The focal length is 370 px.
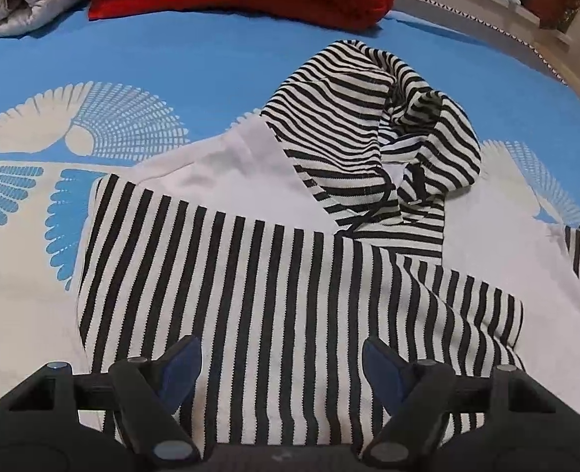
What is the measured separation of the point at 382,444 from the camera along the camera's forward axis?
0.198ft

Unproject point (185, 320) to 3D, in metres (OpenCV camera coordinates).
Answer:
(-0.072, 0.058, 0.243)

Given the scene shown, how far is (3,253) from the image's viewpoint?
0.820 ft

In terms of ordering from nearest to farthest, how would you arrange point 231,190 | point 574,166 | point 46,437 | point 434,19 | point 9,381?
point 46,437 → point 9,381 → point 231,190 → point 574,166 → point 434,19

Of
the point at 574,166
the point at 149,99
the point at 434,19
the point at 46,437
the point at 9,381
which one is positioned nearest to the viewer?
the point at 46,437

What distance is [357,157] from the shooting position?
1.249ft

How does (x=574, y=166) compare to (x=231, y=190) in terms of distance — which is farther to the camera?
(x=574, y=166)

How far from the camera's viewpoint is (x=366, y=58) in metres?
0.484

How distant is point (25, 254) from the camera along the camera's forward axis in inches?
10.04

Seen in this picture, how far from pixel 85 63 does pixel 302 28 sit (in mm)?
383

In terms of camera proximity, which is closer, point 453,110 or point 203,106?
point 453,110

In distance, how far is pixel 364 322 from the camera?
0.270m

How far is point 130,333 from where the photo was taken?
8.94 inches

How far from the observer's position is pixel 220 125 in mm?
396

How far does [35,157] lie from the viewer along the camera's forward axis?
0.318 meters

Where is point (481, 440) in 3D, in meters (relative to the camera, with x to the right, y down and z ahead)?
(0.038, 0.039, 0.057)

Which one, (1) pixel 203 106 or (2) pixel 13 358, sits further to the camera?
(1) pixel 203 106

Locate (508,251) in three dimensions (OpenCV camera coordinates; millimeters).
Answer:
(238, 14, 351)

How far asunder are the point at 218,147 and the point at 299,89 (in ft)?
0.441

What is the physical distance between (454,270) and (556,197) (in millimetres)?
314

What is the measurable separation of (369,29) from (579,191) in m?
0.515

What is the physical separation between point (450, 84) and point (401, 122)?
11.26 inches

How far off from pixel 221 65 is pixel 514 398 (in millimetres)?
510
